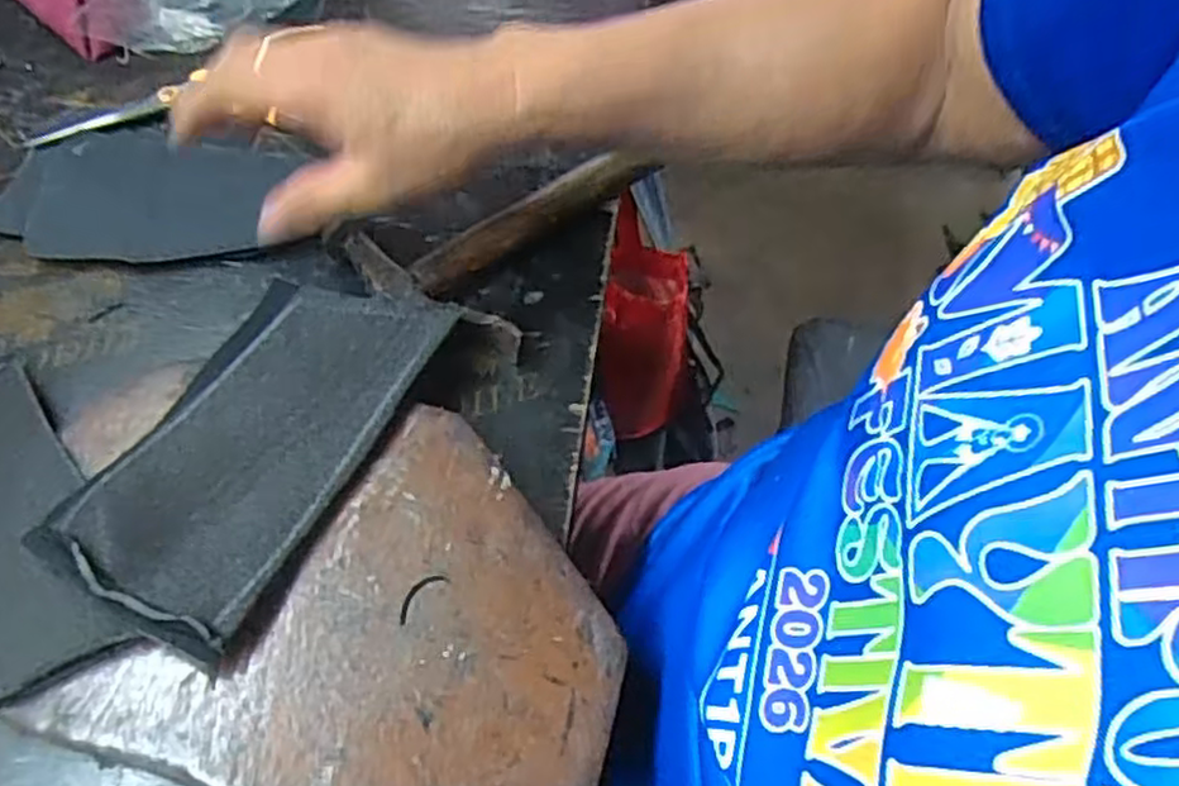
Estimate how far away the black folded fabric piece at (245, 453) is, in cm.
36.3
